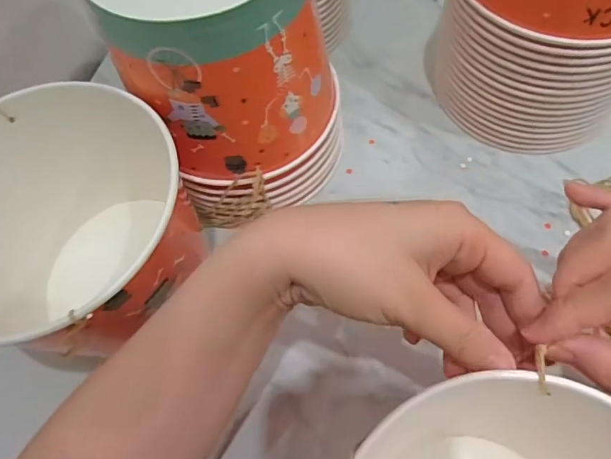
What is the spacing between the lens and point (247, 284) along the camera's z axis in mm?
230

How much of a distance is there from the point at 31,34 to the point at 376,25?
322 mm

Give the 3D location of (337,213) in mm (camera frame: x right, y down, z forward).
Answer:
(15, -8, 219)

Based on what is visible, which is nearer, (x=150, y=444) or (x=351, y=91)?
(x=150, y=444)

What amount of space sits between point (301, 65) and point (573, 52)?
186mm

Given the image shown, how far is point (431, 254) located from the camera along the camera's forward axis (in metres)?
0.224

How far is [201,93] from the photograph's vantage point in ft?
0.954

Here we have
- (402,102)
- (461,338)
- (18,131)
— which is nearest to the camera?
(461,338)

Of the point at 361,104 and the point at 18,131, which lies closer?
the point at 18,131

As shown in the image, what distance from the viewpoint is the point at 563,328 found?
214 millimetres

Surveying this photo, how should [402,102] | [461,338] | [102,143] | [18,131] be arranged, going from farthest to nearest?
[402,102] → [102,143] → [18,131] → [461,338]

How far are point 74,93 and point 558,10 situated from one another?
341mm

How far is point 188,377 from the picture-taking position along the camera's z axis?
0.240 m

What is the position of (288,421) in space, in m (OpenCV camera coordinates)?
(-0.010, 0.128, 0.345)

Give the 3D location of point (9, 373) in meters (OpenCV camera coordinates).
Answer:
(-0.213, 0.102, 0.380)

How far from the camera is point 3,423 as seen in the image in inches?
14.78

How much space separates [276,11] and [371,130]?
19.4cm

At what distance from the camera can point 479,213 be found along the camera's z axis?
39.8 centimetres

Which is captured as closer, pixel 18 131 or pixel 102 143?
pixel 18 131

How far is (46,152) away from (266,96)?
0.176 m

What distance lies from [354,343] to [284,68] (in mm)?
201

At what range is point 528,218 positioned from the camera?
1.274ft

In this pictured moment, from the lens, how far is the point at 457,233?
0.222 meters
